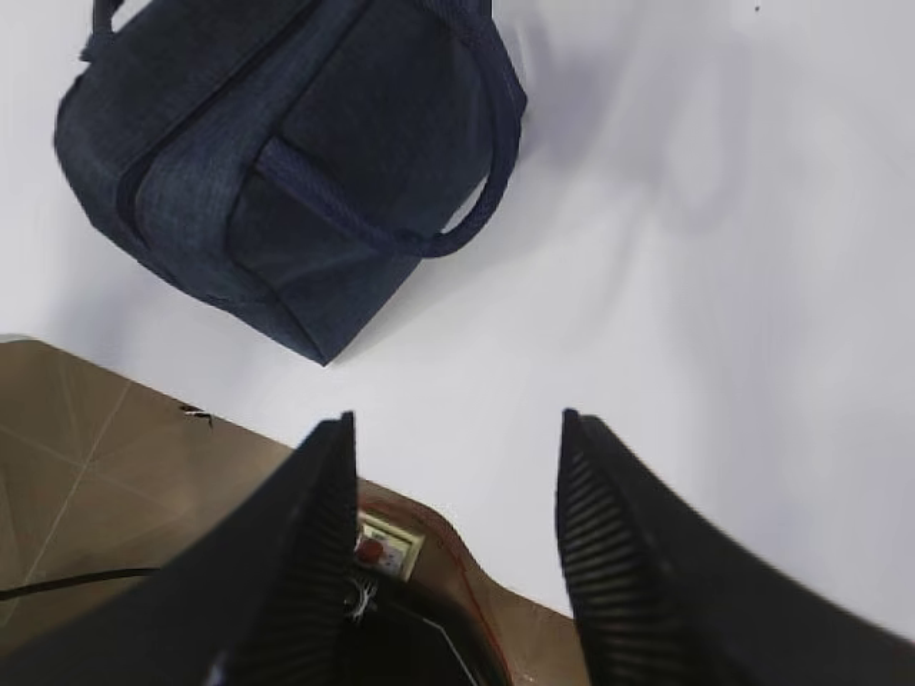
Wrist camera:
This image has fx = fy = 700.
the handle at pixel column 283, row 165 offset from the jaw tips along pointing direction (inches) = 8
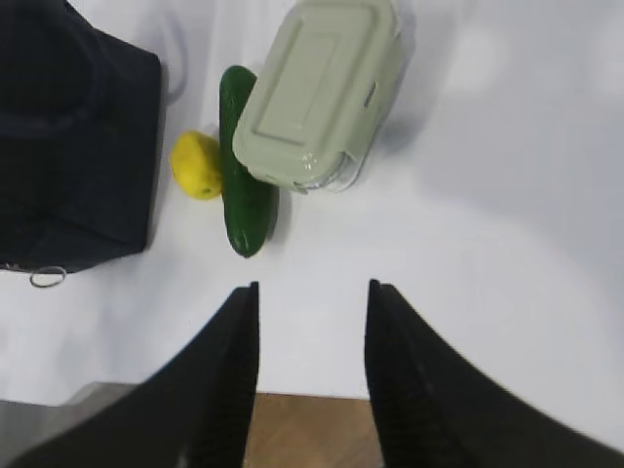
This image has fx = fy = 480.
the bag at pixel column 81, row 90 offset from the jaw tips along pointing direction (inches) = 13
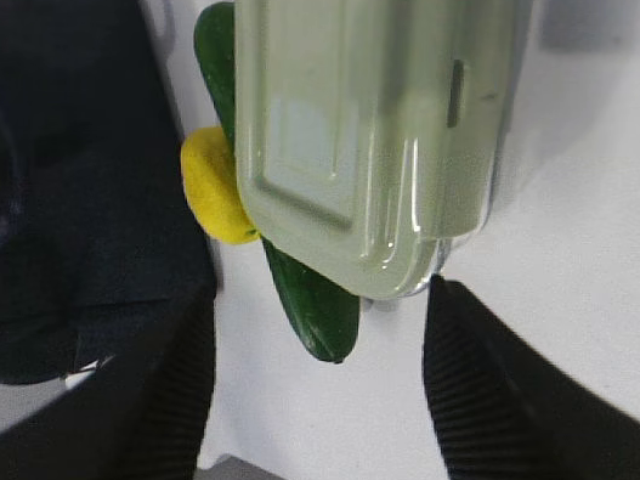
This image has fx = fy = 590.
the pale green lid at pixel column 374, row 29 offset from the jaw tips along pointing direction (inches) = 3
